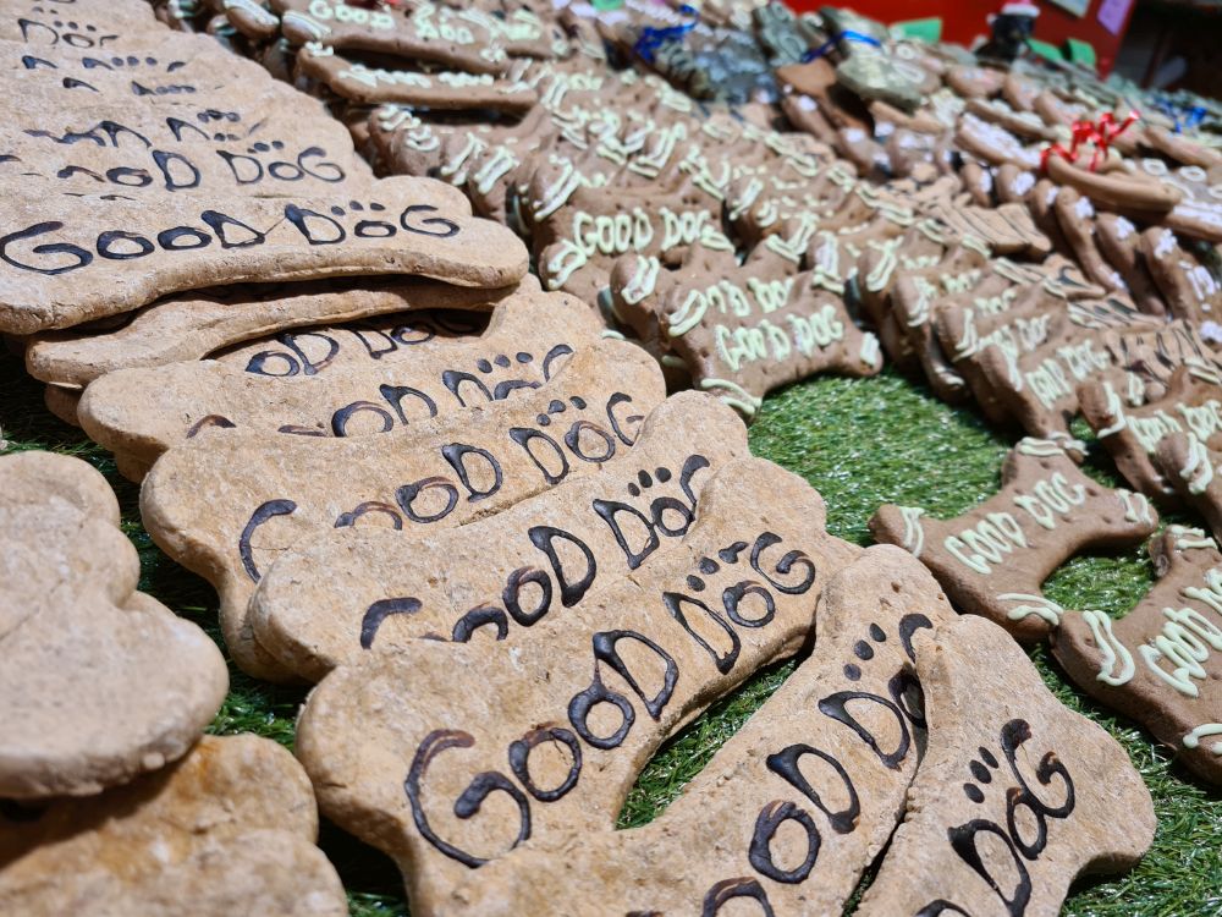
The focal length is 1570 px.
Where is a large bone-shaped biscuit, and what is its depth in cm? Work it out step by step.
Pixel: (386, 476)
Endpoints: (159, 542), (661, 395)
Size in the image = √((661 − 159)² + (542 − 395)²) = 523 px
Physical size ≈ 18.5 cm
Distance = focal length × physical size ÷ size in the image = 1570 × 18.5 ÷ 523 = 55.5 cm
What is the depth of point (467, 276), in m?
0.665
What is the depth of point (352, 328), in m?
0.654
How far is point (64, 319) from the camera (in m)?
0.563
